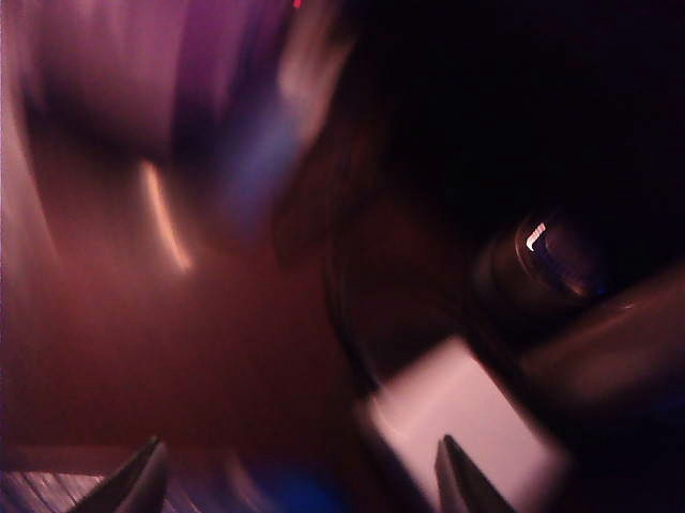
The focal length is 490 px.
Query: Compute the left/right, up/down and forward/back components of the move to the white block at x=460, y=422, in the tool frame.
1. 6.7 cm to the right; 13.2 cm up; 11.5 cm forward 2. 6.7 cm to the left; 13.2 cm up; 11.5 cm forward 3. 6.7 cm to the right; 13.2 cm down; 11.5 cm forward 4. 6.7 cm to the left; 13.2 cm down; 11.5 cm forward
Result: 3. 6.7 cm to the right; 13.2 cm down; 11.5 cm forward
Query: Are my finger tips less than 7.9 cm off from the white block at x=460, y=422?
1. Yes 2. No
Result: 2. No
